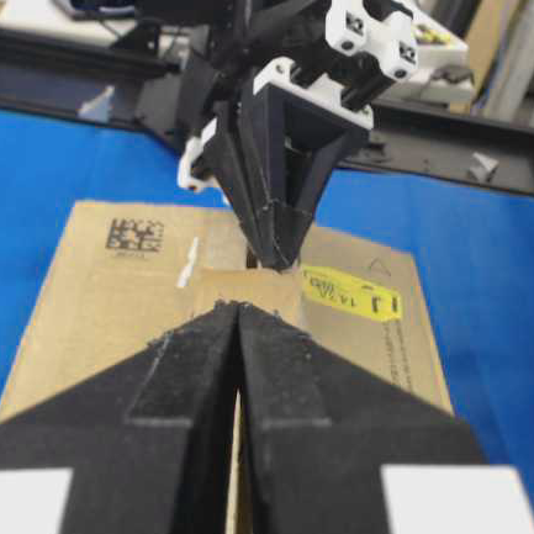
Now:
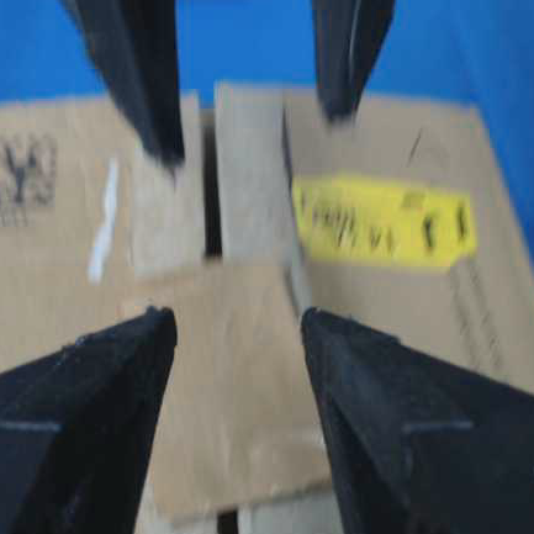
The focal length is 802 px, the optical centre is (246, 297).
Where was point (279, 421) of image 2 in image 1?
hidden
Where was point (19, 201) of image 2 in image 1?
[139, 248]
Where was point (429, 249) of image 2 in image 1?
[375, 311]
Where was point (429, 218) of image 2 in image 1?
[376, 298]
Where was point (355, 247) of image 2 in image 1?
[333, 300]
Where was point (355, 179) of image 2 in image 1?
[336, 270]
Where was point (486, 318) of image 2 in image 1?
[403, 348]
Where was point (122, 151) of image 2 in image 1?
[202, 235]
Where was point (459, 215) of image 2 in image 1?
[393, 300]
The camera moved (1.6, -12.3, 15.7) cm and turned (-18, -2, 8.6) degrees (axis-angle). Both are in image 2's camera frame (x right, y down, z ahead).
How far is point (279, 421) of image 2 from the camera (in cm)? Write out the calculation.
Match in image 1: hidden, so can't triangulate
Depth ≈ 21.4 cm
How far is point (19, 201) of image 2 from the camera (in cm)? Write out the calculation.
Match in image 1: (139, 248)
Lens distortion: small
With the camera's turn undone = (139, 248) rotated by (18, 2, -8.6) degrees = (135, -1)
Parallax in y = -1 - 201 = -202 px
Pixels from centre = -1 - 297 = -298 px
Depth = (focal length · move down - pixels from centre · move ahead) / parallax = (802 · (-12.3) - (-298) · 15.7) / (-202) = (-9864.6 - (-4678.6)) / (-202) = -5186 / (-202) = 25.7 cm
